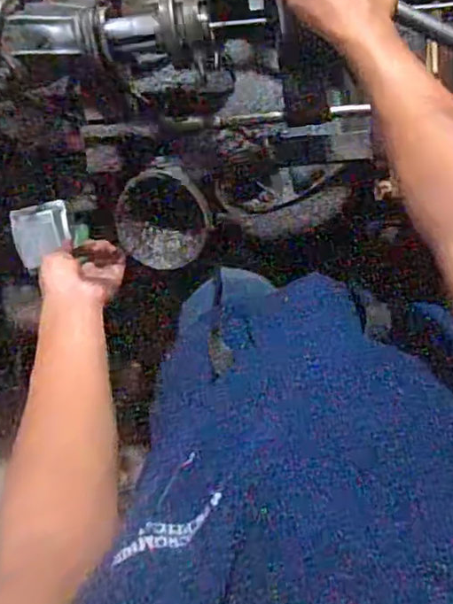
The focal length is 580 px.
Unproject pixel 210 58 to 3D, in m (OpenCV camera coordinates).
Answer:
(-0.019, -0.314, 0.702)

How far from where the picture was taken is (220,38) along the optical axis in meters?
0.690

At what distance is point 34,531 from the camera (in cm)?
45.9

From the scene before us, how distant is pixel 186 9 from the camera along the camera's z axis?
2.147 feet

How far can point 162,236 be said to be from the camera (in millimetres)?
789

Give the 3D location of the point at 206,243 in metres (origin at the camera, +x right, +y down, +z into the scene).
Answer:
(-0.022, -0.089, 0.795)

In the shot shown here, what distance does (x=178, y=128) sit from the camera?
0.744 meters

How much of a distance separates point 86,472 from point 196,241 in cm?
37.3

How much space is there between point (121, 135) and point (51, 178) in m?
0.112

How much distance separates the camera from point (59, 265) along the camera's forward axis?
2.041ft

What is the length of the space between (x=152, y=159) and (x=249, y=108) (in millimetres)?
144

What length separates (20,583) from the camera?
43.5 centimetres

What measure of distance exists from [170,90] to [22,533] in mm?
508

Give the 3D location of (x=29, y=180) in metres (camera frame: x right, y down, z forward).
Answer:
(-0.252, -0.171, 0.789)

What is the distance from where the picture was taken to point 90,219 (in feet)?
2.614

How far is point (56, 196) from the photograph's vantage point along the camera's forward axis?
79.9cm
